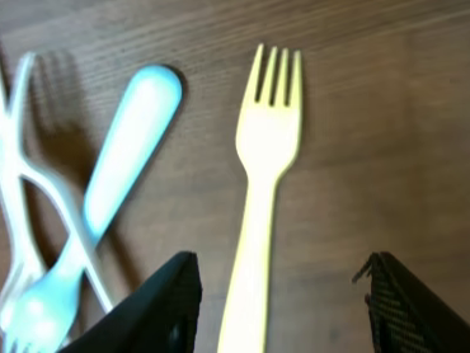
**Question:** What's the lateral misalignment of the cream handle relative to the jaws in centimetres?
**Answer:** Just about 2.1 centimetres to the left.

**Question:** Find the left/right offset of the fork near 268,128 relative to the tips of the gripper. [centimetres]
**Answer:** 0.8 centimetres to the left.

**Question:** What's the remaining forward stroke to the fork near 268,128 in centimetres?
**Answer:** Close to 9.0 centimetres.

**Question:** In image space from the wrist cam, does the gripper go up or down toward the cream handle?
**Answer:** Shift down, then it points at the cream handle.

